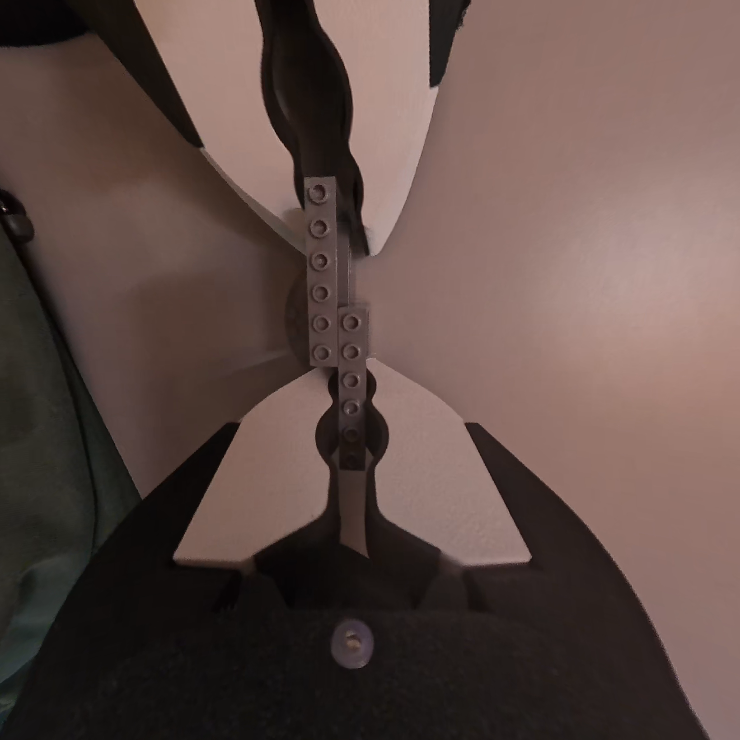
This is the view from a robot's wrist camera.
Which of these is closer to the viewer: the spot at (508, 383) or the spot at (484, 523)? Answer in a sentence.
The spot at (484, 523) is in front.
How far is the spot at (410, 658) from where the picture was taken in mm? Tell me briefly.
Somewhere near 46 millimeters.
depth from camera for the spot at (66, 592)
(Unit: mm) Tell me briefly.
Maybe 171 millimeters.
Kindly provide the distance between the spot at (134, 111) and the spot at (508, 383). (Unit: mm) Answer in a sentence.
It's about 198 millimeters.
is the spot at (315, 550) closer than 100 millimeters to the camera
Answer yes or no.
yes
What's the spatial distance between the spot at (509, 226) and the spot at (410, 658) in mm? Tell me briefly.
Around 149 millimeters, point to point.
